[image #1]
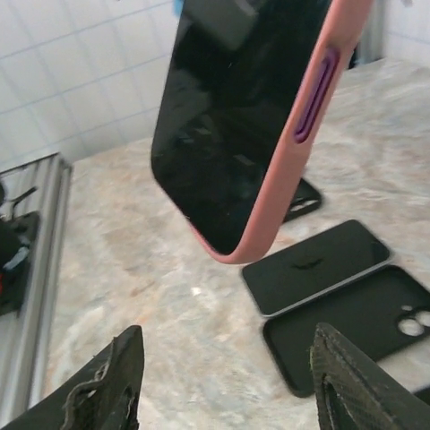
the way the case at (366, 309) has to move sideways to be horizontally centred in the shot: left.
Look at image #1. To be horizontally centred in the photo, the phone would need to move left.
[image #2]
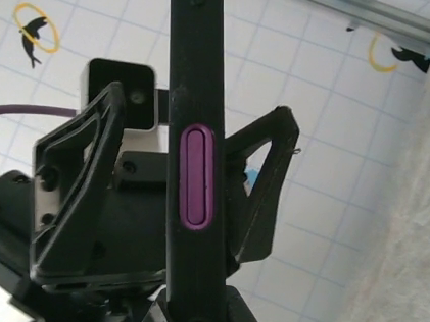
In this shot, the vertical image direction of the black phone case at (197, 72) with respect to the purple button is up.
